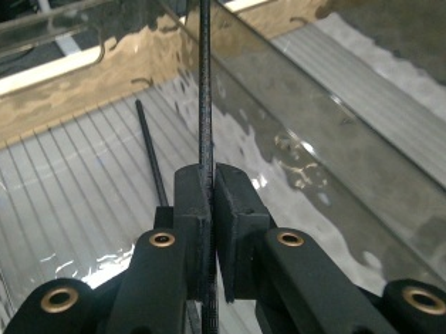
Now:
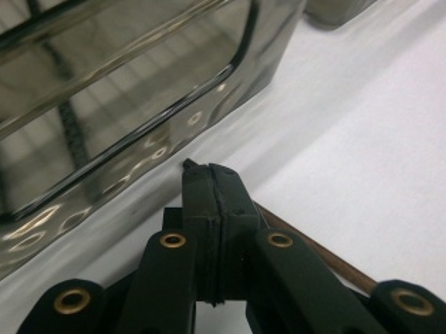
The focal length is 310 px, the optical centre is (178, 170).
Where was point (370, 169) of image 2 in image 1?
out of view
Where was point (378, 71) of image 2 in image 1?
out of view
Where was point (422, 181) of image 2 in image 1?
out of view
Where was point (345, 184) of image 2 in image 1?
out of view
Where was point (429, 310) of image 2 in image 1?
on the gripper
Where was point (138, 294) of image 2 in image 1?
on the gripper
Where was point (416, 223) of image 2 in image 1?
out of view
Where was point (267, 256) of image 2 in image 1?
on the gripper
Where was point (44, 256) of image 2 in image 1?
out of view
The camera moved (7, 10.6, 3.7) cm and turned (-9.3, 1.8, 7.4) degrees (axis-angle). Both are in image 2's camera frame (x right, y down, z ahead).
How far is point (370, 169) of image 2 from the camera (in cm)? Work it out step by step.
In image 1: out of view, so can't triangulate
Depth by eye ≈ 12.2 cm
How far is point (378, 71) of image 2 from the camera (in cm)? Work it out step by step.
In image 1: out of view, so can't triangulate
Depth by eye ≈ 14.0 cm
